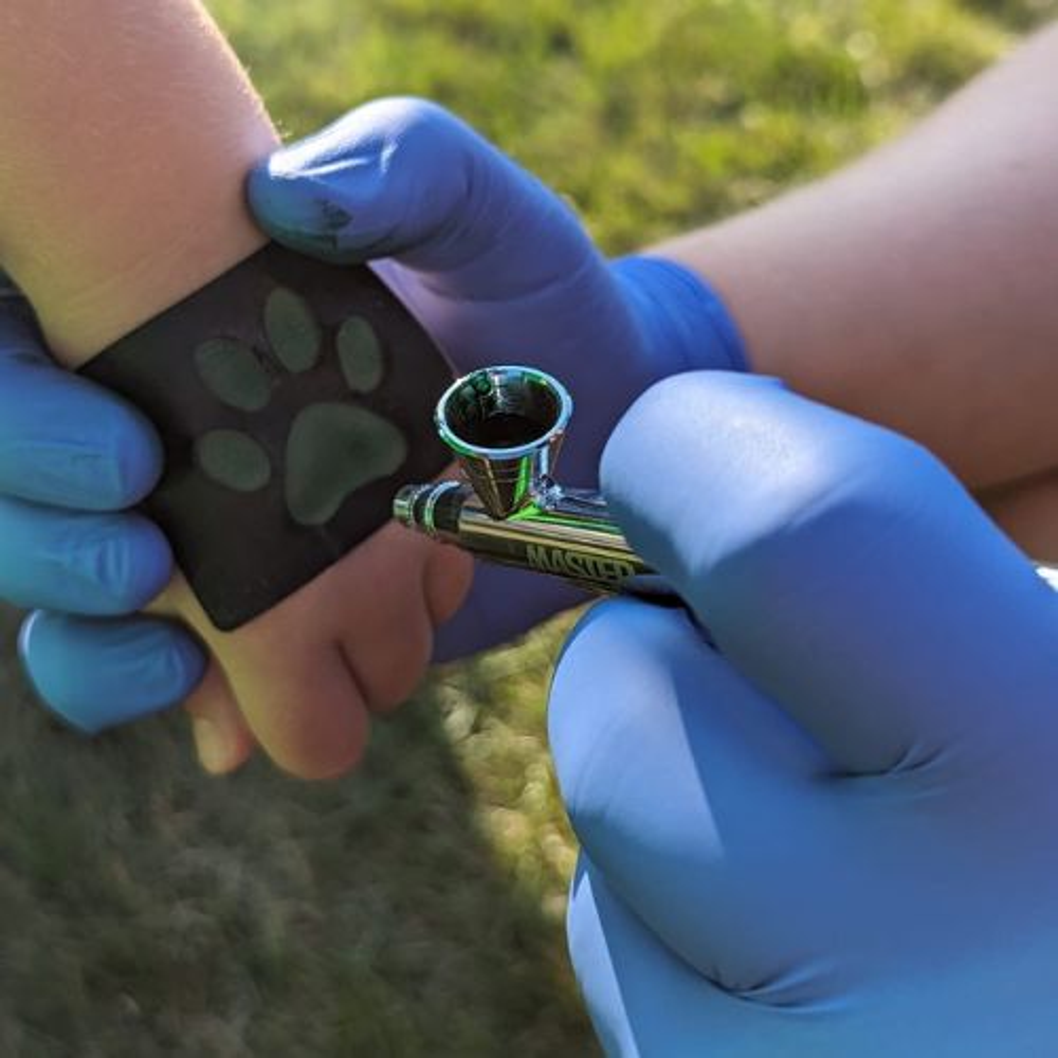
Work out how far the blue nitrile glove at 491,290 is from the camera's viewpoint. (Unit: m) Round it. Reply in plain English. That's 0.39 m.
